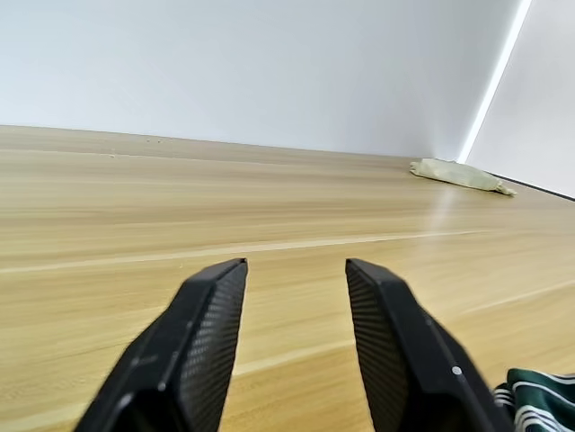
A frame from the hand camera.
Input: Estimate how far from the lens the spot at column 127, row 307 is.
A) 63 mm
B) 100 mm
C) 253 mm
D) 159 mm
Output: D
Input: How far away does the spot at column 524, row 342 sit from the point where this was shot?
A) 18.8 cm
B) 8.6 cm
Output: A
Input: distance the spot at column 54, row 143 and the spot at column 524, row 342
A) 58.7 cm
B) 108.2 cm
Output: A
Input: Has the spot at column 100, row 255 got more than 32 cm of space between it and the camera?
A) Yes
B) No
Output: B
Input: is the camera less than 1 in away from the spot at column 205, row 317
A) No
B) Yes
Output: A
